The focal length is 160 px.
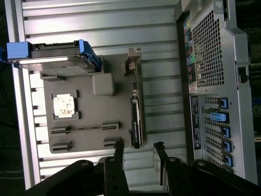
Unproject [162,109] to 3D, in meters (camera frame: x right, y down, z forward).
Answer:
(0.074, 0.023, 0.364)

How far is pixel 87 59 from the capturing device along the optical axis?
8.98 inches

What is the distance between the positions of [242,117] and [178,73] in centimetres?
18.4

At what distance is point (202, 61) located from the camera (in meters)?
0.28

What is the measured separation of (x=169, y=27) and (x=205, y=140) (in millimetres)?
256

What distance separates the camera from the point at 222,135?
23.4cm

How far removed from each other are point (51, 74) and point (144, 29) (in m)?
0.22

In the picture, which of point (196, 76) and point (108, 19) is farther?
point (108, 19)

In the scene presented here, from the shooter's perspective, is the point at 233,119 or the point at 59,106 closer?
the point at 233,119

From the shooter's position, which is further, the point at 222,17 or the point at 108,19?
the point at 108,19

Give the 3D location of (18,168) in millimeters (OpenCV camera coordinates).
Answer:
(-846, 516, 1204)

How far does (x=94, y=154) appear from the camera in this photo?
1.195ft

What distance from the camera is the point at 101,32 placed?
35.8 centimetres

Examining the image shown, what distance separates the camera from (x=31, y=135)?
14.18 inches

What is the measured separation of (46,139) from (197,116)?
1.117ft

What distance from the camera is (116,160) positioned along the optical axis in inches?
4.15

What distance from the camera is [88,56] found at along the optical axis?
0.22 meters

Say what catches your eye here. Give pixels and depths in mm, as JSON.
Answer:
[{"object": "gpu", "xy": [135, 118], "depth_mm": 282}]
